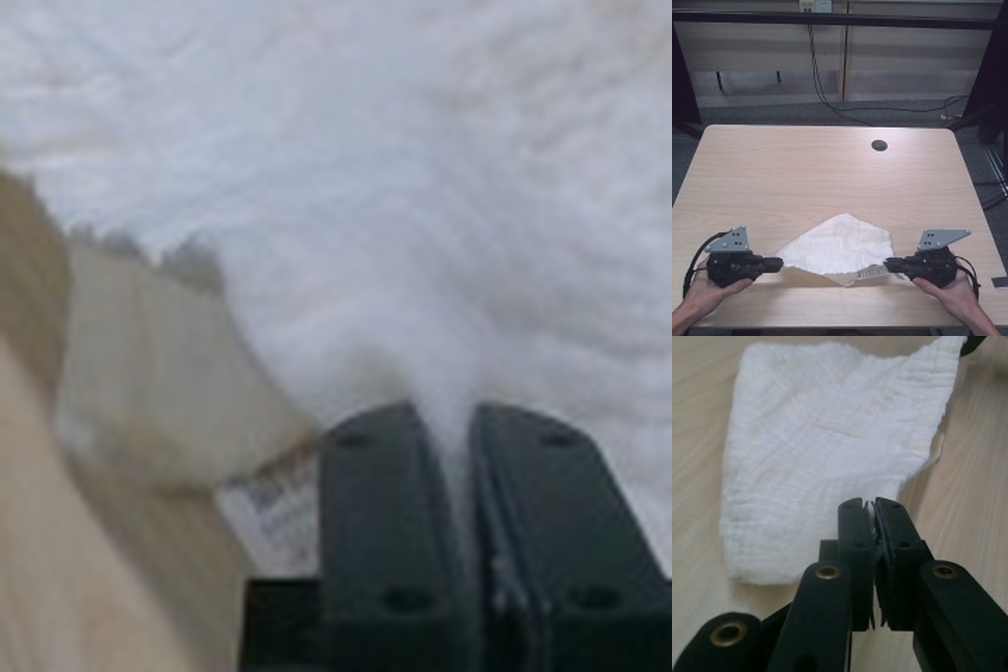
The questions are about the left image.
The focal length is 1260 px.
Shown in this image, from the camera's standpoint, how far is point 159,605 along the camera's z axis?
17.6cm

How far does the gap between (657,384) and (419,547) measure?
0.319ft

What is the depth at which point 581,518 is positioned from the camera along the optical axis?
3.39 inches

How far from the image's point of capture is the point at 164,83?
20.7cm

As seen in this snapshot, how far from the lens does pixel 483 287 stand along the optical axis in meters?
0.165

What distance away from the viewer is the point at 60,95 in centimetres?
20.4

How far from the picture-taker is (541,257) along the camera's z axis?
180mm

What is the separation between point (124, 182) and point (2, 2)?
0.055 meters

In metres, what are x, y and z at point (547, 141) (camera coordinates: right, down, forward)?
(0.033, -0.030, 0.199)

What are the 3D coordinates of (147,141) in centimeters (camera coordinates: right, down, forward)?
(-2.8, -2.9, 19.3)

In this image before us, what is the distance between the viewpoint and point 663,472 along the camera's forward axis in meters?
0.164

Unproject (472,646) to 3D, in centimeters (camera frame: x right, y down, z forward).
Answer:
(0.9, 2.1, 8.5)

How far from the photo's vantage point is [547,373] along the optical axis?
0.545 ft

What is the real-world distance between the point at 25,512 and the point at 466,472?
4.19 inches

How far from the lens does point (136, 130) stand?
0.197 meters

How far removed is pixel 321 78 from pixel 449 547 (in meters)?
0.135

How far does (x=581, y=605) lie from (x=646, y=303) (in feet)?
0.356
